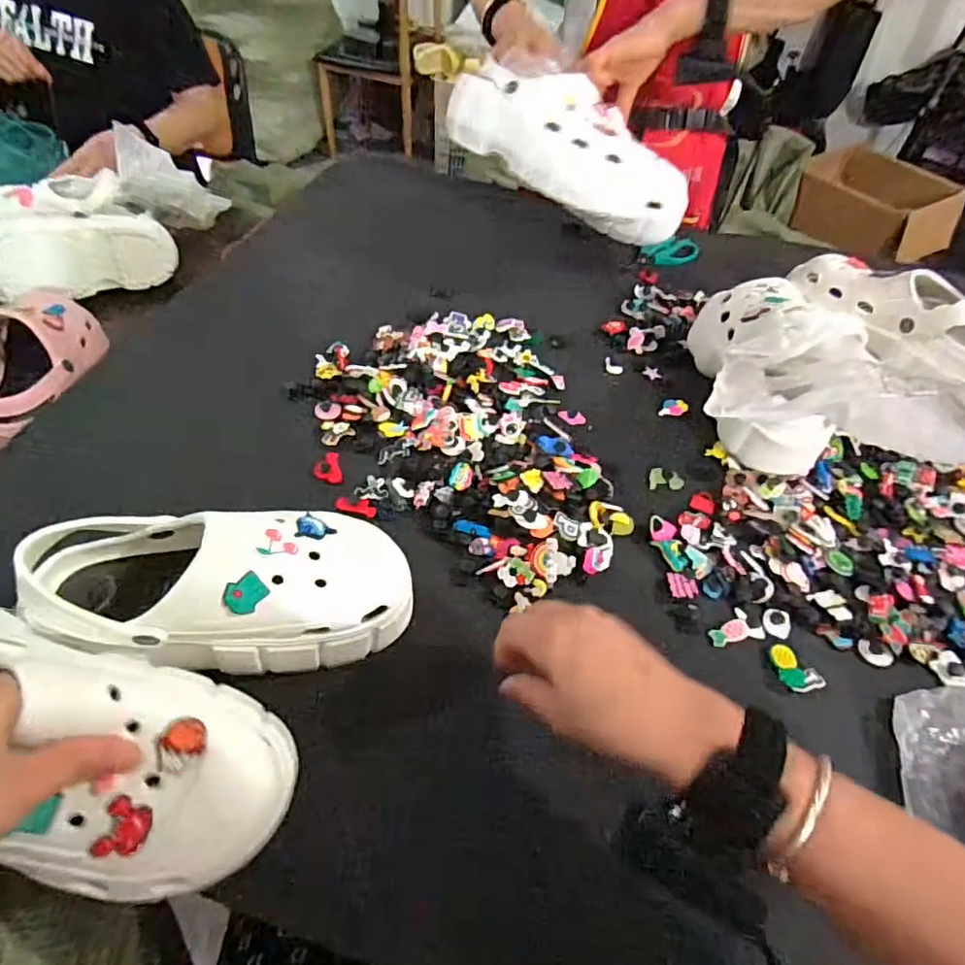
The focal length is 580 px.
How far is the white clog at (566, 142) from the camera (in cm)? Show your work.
Opposite edges: (458, 76), (682, 219)
Real size ≈ 31.3 cm
Apparent size = √((682 − 458)² + (219 − 76)²) = 266 px
Depth = focal length × real size / apparent size = 580 × 31.3 / 266 = 68.2 cm
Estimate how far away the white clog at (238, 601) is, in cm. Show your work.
Opposite edges: (14, 591), (414, 593)
Real size ≈ 27.5 cm
Apparent size = √((414 − 14)² + (593 − 591)²) = 400 px
Depth = focal length × real size / apparent size = 580 × 27.5 / 400 = 39.9 cm
